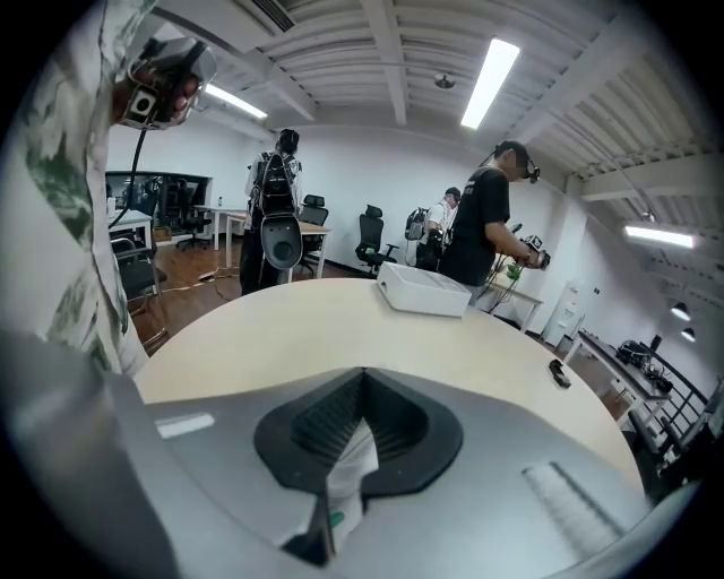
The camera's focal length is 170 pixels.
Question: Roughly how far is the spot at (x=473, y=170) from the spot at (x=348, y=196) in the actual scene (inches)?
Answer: 81.6 in

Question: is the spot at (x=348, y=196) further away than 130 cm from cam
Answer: yes

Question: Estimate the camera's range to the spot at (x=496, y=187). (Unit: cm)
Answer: 56.7 cm

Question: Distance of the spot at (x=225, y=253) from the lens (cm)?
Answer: 245.6 cm

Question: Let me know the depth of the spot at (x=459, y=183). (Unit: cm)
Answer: 220.5 cm

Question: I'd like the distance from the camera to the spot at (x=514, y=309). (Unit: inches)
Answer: 94.0 in

